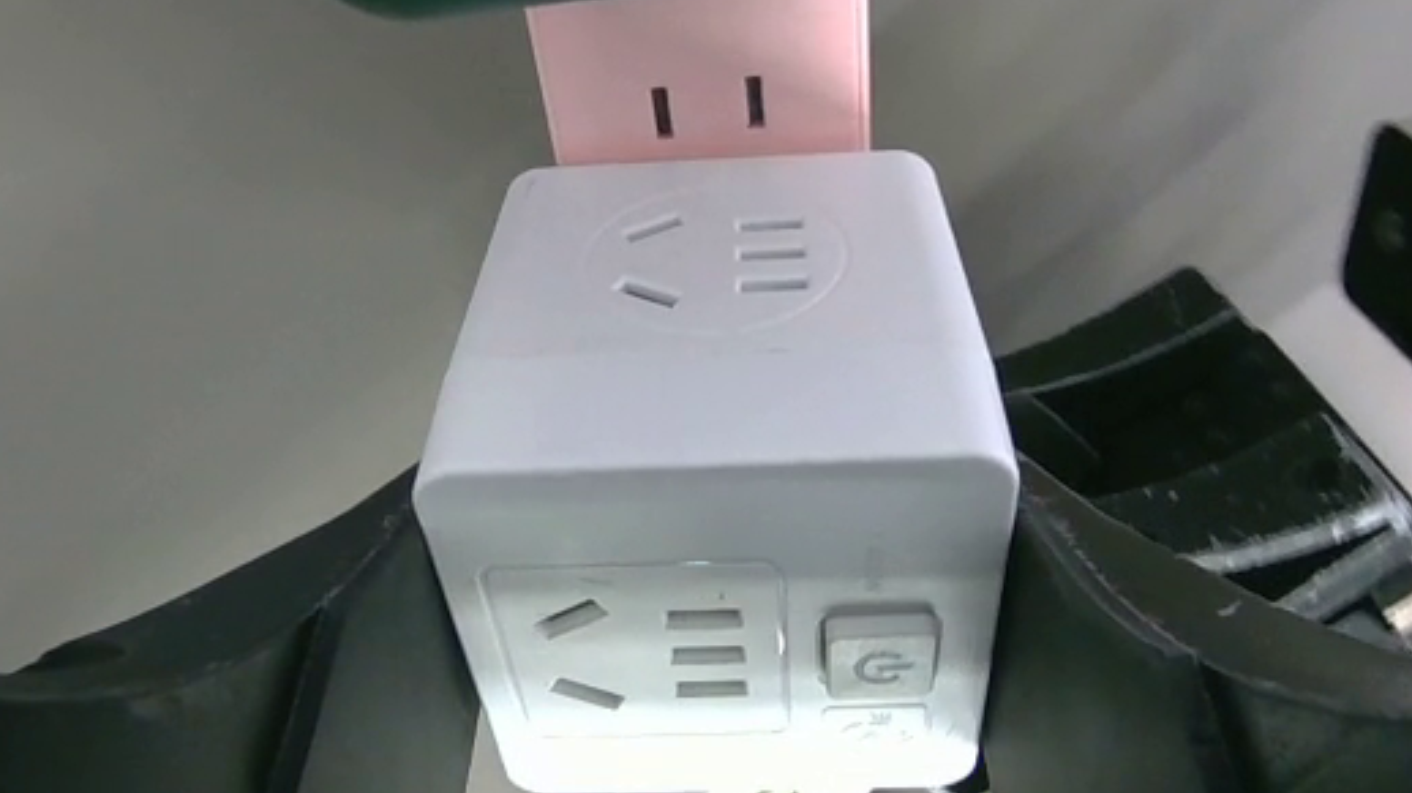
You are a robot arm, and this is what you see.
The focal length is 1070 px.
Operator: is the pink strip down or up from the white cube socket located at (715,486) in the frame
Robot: Up
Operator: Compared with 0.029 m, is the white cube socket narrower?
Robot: No
